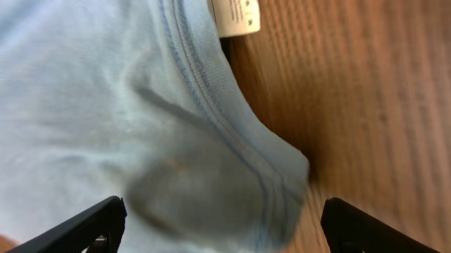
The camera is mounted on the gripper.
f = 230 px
What's the distance from the claw tips to the white label near column 236, row 16? about 0.087 m
